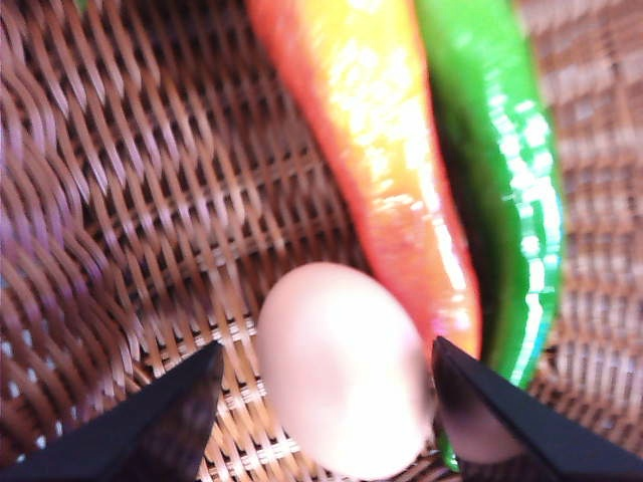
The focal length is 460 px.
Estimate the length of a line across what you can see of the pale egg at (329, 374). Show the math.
Real span ≈ 4.2 cm
Opposite edges: (267, 389), (422, 354)
Apparent span = √((422 − 267)² + (389 − 354)²) = 159 px
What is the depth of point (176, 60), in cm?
13.1
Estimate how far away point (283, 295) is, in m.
0.122
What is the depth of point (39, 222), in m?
0.115
